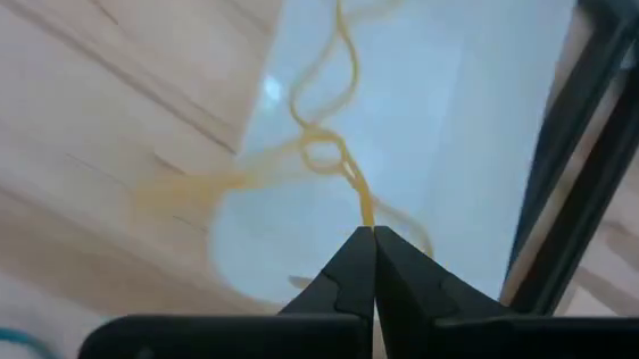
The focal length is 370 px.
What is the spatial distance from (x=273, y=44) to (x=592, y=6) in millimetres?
252

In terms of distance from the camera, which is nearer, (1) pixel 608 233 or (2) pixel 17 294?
(2) pixel 17 294

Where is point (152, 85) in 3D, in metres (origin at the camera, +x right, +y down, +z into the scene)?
(-0.091, -0.051, 0.206)

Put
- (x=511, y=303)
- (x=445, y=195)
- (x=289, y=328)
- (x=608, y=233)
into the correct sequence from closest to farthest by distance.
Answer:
(x=289, y=328)
(x=445, y=195)
(x=511, y=303)
(x=608, y=233)

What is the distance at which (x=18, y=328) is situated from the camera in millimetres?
197

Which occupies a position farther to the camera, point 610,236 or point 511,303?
point 610,236

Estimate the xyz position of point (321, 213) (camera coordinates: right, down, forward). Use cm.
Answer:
(0.1, 2.1, 23.5)

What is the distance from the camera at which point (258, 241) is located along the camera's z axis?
0.226 metres

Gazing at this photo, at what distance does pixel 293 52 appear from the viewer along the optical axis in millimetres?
224

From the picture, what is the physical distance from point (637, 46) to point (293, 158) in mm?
281

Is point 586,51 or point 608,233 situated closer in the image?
point 586,51

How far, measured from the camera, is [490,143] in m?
0.263

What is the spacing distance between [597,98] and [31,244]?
376 mm

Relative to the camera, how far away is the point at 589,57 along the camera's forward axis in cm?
27.6

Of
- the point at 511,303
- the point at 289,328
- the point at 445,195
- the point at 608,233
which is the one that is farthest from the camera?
the point at 608,233

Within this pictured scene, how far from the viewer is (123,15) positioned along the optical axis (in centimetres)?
20.0

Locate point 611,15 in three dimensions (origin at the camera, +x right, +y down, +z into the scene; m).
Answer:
(0.225, -0.127, 0.272)

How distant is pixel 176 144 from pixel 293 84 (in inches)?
2.99

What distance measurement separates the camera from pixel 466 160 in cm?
25.9

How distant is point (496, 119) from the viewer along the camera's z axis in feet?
0.866

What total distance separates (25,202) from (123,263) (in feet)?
0.182

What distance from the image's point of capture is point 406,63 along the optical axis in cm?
24.3

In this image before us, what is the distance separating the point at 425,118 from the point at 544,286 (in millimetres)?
162
